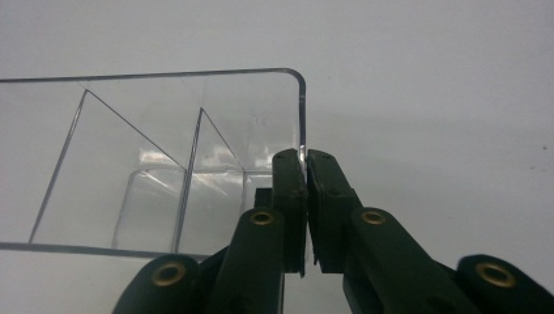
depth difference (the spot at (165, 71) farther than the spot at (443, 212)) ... 3.0 inches
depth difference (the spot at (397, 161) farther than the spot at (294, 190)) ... 4.0 inches
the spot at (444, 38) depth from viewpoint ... 8.4 inches
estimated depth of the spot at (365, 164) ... 7.3 inches
